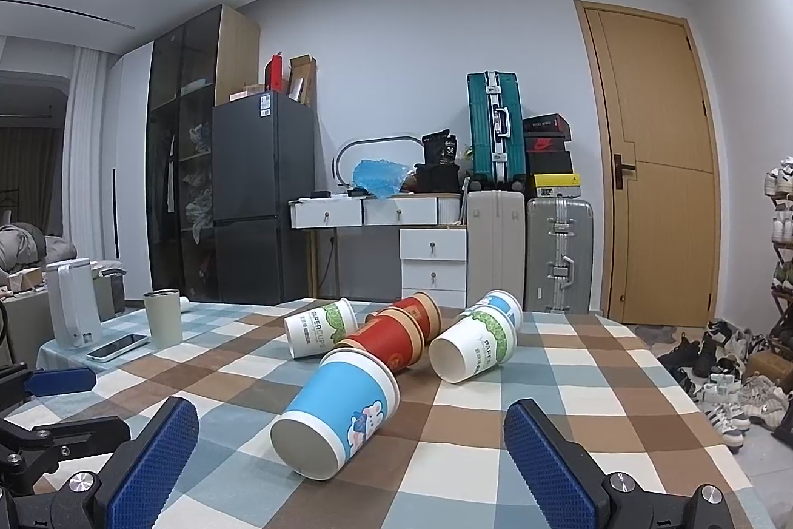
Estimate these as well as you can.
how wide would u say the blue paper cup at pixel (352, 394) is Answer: The real-world width of the blue paper cup at pixel (352, 394) is close to 5.7 cm.
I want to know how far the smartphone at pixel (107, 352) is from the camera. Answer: The distance between the lens and the smartphone at pixel (107, 352) is 72.3 cm.
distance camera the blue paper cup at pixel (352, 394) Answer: Looking through the camera, the blue paper cup at pixel (352, 394) is about 25.0 cm away.
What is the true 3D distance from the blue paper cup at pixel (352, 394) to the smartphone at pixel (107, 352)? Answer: The vector from the blue paper cup at pixel (352, 394) to the smartphone at pixel (107, 352) has a length of 74.0 cm.
